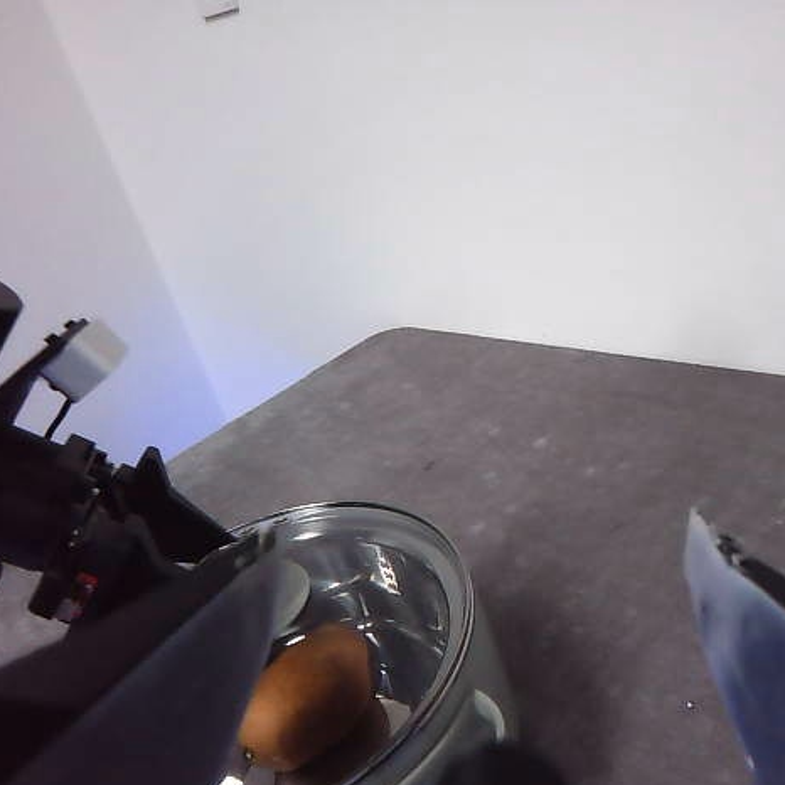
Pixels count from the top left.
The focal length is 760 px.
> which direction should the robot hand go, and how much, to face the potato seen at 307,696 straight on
That's 4.0 in to the left and 9.4 in down.
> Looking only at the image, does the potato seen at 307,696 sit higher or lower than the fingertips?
The potato seen at 307,696 is lower in the image.
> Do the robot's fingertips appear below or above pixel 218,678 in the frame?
The robot's fingertips appear above pixel 218,678 in the frame.
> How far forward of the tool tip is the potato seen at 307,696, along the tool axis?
The potato seen at 307,696 is 8.9 in ahead.
